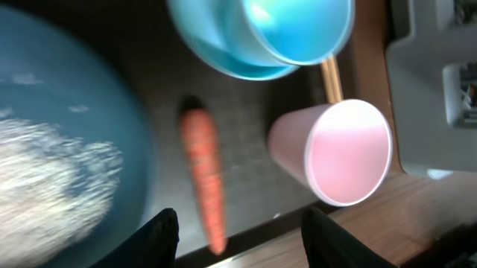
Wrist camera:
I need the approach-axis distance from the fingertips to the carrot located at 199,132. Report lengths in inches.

Still 4.1 inches.

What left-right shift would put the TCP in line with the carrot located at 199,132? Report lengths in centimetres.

Best guess: 3.2 centimetres left.

